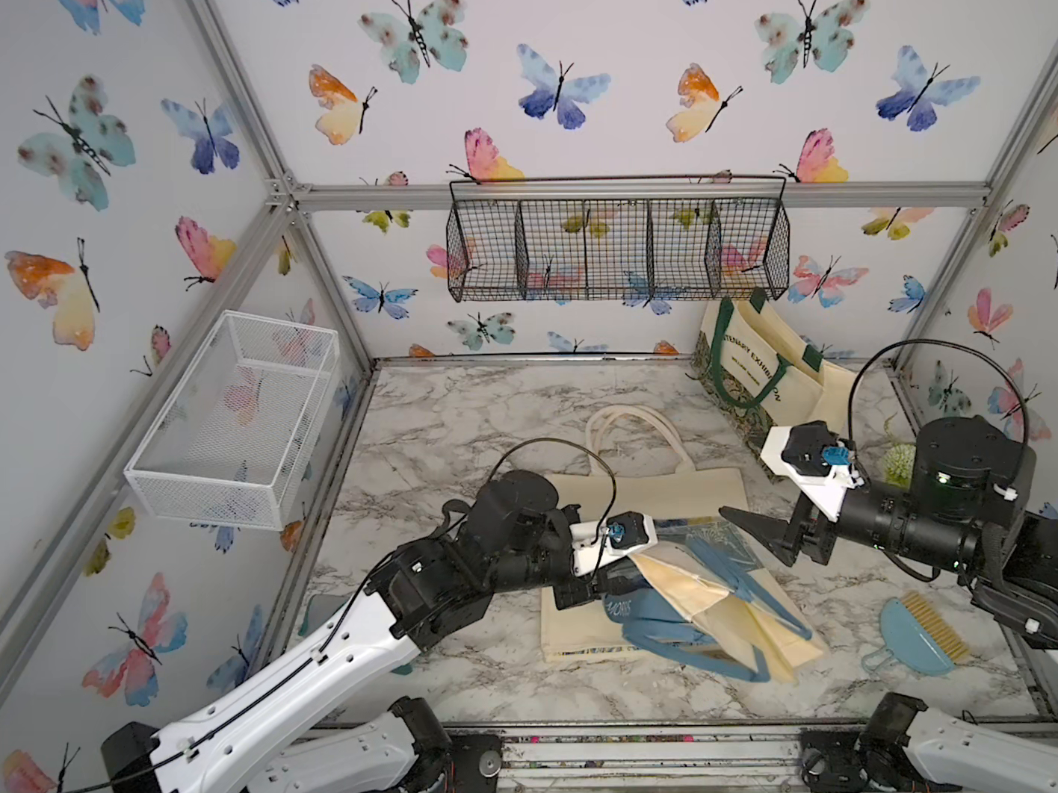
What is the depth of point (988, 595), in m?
0.402
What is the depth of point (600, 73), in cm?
84.0
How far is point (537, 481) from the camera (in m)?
0.531
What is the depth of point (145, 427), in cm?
62.1
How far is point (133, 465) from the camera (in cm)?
59.1
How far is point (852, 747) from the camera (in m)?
0.762
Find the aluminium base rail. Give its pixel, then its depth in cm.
(844, 763), 75.0 cm
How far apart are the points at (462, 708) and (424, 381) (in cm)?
66.5
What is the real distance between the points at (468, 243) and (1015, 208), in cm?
92.3
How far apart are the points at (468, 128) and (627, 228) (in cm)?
30.0
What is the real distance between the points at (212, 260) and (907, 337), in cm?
128.0
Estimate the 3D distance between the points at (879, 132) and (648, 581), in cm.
79.9
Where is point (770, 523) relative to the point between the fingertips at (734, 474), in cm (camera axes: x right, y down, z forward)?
1.5, 3.5, -7.0
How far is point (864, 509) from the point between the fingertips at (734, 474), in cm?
12.6
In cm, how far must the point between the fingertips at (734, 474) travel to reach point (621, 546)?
13.1
